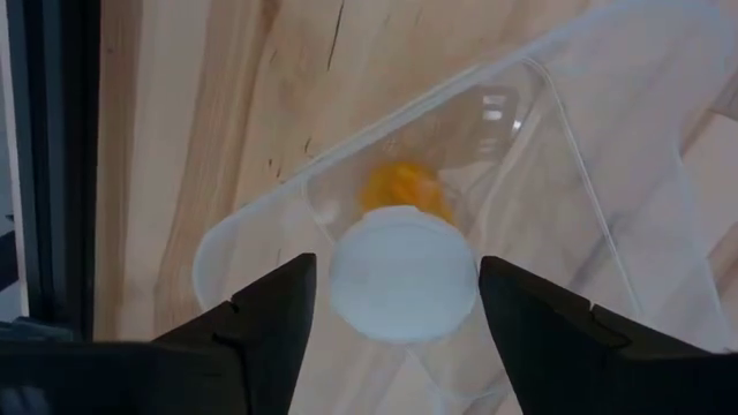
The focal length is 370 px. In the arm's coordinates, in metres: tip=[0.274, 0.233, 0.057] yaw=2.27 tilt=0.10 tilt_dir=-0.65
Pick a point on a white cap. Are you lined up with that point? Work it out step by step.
White cap: pixel (403, 277)
Spot straight below the gripper: (406, 276)
Error right in the image ≈ -0.001 m
Error up in the image ≈ 0.006 m
Image right, in the arm's axes = (cos(yaw), sin(yaw)) = (cos(2.27), sin(2.27)) = (-0.644, 0.765)
Image up, in the arm's axes = (-sin(yaw), cos(yaw)) = (-0.765, -0.644)
Move = error right × image right + error up × image up = -0.001 × (-0.644, 0.765) + 0.006 × (-0.765, -0.644) = (-0.004, -0.005) m
Target = tip + move = (0.274, 0.233) + (-0.004, -0.005) = (0.270, 0.228) m
Length of the move = √((-0.004)² + (-0.005)²) = 0.006 m
Lined up (within 0.02 m)? 0.006 < 0.02, so yes
